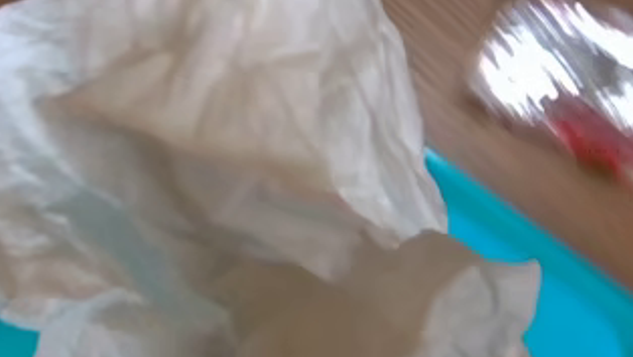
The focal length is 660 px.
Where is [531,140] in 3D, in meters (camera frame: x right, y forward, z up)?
(0.099, 0.316, 0.018)

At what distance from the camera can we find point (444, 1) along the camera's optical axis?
0.30 m

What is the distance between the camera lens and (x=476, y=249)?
31.7 centimetres

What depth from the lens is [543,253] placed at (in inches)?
12.52

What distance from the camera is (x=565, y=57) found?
0.31 metres

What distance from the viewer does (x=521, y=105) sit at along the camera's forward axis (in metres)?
0.31

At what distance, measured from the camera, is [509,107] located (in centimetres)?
31.2

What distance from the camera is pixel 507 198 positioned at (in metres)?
0.32

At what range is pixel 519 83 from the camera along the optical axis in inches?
12.26

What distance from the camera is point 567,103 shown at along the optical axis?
12.48 inches
